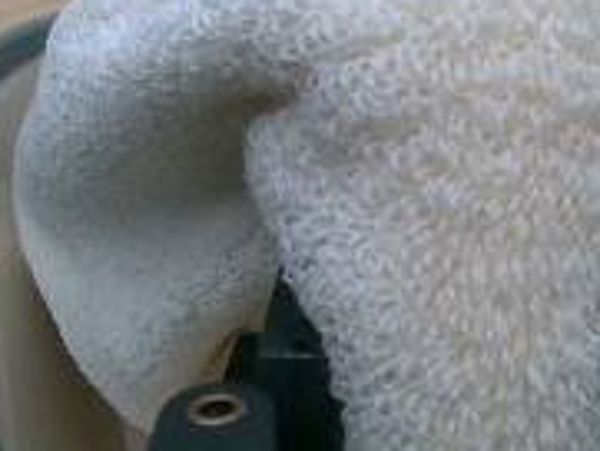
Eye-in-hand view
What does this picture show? A close-up of a pale, looped terry cloth bunched up in what looks like a light-coloured container, with dark gripper parts at the bottom edge.
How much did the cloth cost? The photo can't tell
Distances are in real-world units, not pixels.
need distance point 353,300 to point 571,203 ~2.5 cm
how far point 512,270 from the towel at 455,187 ~1.0 cm
How far is point 362,134 located from point 488,270? ~2.0 cm
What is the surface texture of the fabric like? Fluffy, with small raised loops
